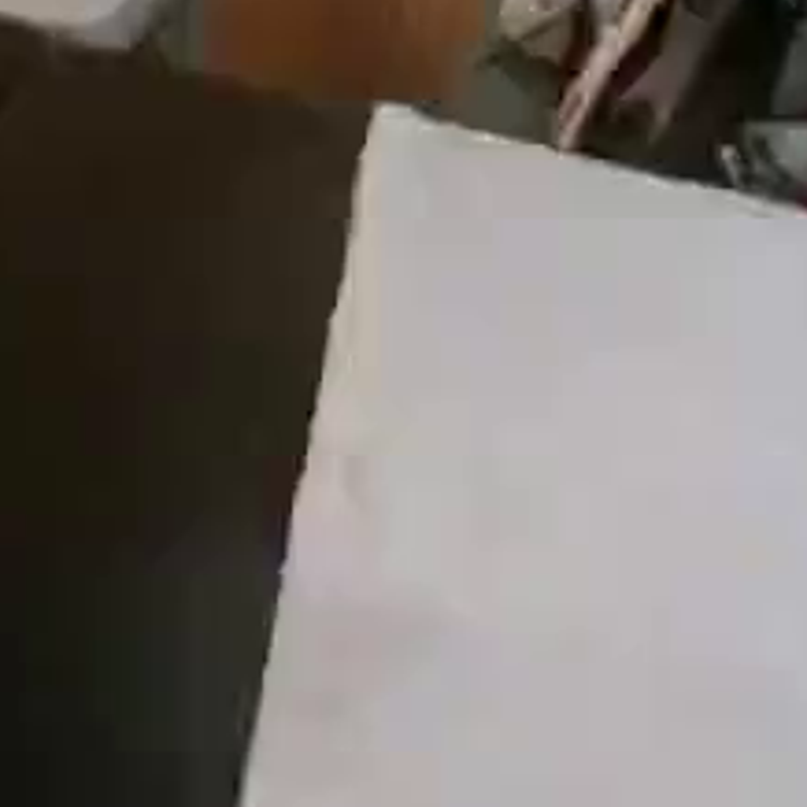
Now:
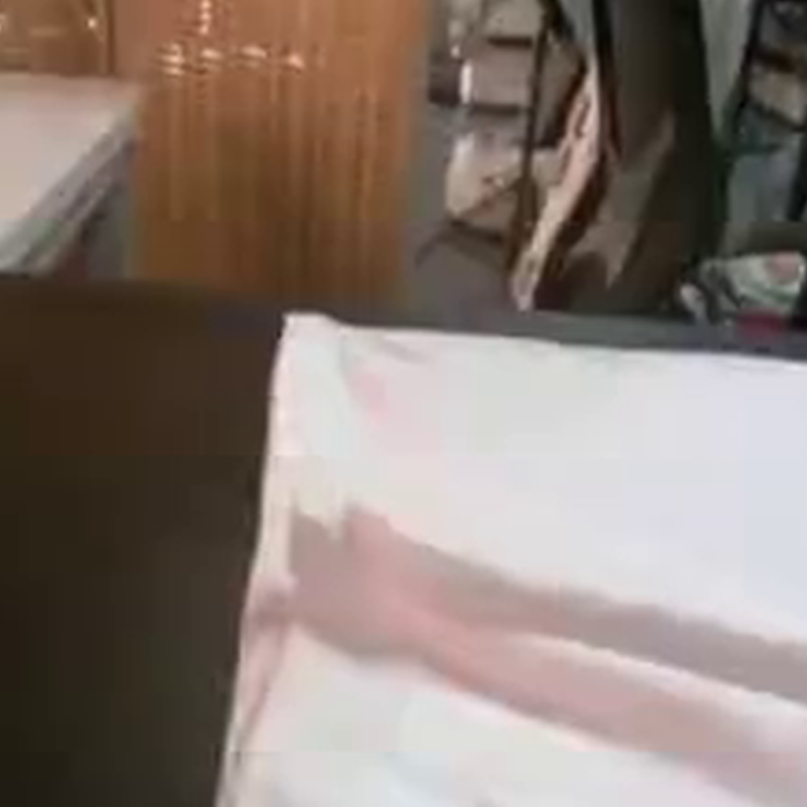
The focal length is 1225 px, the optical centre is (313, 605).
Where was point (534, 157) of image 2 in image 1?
out of view
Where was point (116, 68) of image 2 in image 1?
out of view
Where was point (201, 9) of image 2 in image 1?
out of view
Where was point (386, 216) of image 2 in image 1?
[446, 31]
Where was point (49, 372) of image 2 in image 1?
[161, 151]
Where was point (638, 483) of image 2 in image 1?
[657, 319]
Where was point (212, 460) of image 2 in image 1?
[303, 250]
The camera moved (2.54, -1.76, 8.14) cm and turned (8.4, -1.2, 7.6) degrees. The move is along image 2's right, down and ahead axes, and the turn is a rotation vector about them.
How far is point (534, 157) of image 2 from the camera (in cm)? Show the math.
Match in image 1: out of view, so can't triangulate
Depth by eye: about 354.7 cm
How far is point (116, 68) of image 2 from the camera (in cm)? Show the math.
Match in image 1: out of view, so can't triangulate
Depth by eye: about 122.5 cm
